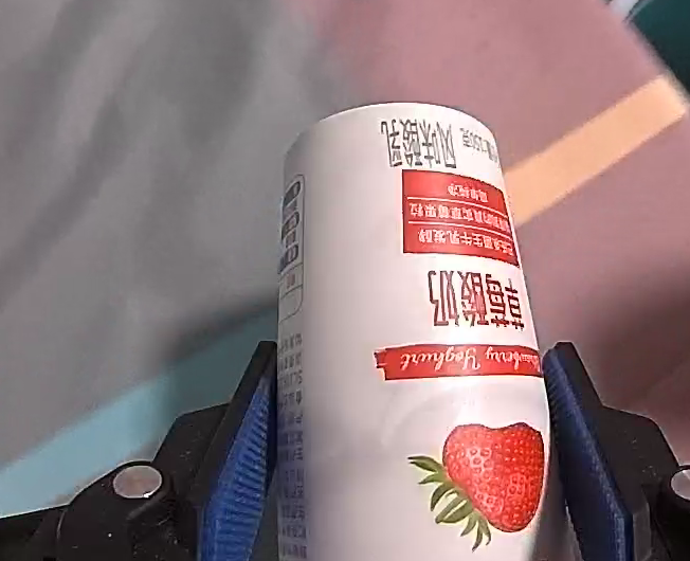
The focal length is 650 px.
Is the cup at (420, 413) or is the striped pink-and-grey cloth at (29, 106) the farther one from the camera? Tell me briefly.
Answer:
It would be the striped pink-and-grey cloth.
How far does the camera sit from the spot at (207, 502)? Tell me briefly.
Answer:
It's about 81 mm away.
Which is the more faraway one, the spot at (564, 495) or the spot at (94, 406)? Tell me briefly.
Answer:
Farther: the spot at (94, 406)
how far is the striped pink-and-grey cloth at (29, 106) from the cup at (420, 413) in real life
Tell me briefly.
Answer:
Close to 169 mm.
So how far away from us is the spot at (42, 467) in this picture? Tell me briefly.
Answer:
Its depth is about 158 mm.
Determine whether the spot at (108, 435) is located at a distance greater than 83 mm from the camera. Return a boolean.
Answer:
True
